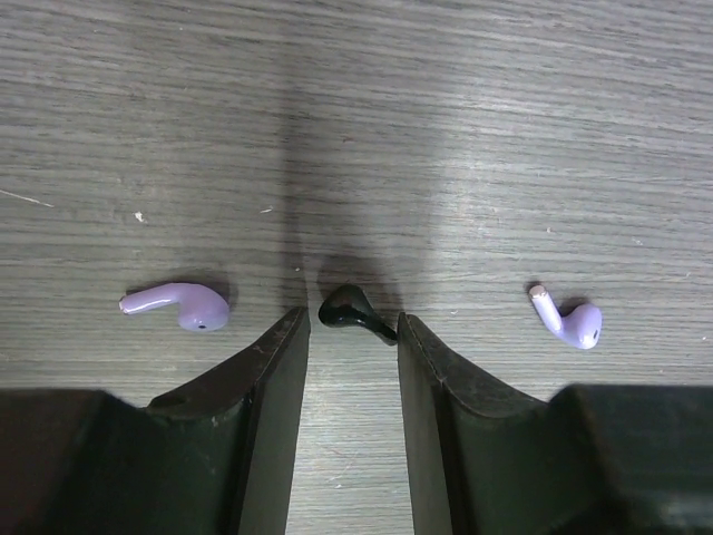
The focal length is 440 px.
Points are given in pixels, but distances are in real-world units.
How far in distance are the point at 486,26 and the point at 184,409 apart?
0.374 ft

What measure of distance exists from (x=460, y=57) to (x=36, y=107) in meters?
0.11

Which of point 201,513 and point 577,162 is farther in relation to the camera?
point 577,162

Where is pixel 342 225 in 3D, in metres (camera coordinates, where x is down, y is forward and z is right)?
(-0.013, 0.136, -0.004)

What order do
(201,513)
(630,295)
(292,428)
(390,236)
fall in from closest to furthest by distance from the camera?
(201,513)
(292,428)
(390,236)
(630,295)

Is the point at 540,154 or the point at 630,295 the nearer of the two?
the point at 540,154

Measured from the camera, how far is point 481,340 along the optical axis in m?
0.17

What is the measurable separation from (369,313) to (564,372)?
9.1 cm

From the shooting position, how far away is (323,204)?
13.1cm

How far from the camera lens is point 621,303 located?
0.539ft

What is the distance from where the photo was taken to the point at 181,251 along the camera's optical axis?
133 millimetres

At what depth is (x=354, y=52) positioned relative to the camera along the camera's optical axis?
11.2 cm

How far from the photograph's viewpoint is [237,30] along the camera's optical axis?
0.351 feet

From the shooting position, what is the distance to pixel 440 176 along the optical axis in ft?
0.43

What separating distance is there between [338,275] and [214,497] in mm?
90

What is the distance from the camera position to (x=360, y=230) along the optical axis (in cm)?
13.7

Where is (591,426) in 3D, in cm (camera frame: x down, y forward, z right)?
(1.2, 3.4, 1.9)
